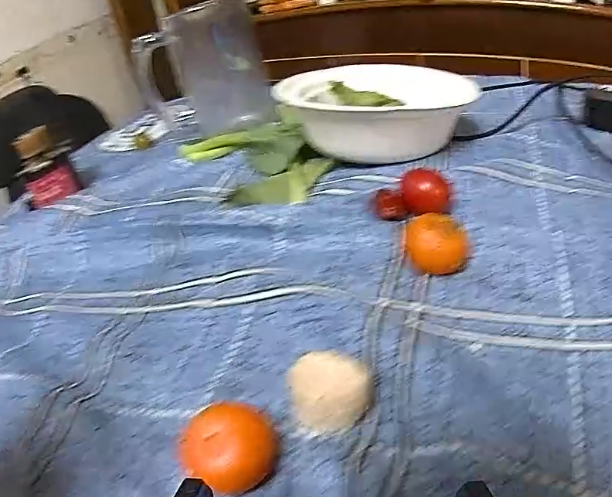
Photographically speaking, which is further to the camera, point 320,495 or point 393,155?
point 393,155

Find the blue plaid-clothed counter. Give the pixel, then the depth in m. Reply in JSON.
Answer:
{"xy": [569, 372], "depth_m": 0.165}

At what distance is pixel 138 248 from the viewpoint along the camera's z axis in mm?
316

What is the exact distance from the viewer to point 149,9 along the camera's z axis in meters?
1.35

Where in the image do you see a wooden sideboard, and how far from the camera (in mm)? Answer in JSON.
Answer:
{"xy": [454, 28], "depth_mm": 776}

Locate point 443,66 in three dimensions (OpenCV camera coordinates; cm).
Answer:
(24.8, -35.6, 83.1)

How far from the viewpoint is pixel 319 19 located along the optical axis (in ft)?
3.00

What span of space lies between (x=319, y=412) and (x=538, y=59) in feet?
2.66

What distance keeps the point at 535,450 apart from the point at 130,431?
6.44 inches

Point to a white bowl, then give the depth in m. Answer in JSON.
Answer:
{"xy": [377, 119], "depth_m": 0.305}

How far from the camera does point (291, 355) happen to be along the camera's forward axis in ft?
0.66

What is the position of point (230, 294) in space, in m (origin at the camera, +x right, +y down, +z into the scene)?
(-0.040, 0.023, 0.247)

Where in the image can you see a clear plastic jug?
(215, 61)

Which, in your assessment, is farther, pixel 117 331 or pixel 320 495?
pixel 117 331

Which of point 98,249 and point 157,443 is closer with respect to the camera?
point 157,443

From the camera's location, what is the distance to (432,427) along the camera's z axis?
0.488 feet

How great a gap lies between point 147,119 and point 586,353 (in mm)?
606

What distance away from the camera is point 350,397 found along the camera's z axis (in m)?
0.16

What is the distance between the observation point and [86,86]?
1462mm

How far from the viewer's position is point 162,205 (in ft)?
1.21

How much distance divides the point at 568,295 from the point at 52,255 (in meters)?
0.36

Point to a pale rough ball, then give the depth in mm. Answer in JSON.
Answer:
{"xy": [328, 400], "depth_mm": 158}
